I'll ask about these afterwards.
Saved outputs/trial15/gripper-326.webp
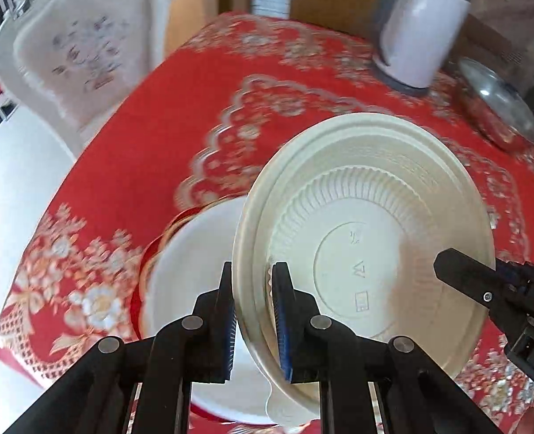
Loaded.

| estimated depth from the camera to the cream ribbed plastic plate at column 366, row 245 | 148 mm. |
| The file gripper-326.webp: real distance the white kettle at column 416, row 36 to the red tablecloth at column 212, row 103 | 370 mm. |
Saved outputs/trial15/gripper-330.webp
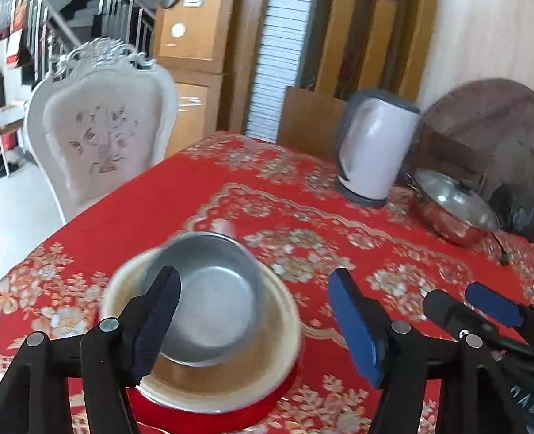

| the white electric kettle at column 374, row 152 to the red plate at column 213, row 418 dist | 537 mm. |
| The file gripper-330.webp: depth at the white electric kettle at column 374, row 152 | 530 mm. |
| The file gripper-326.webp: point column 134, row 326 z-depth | 229 mm. |
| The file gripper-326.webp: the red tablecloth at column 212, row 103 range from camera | 376 mm. |
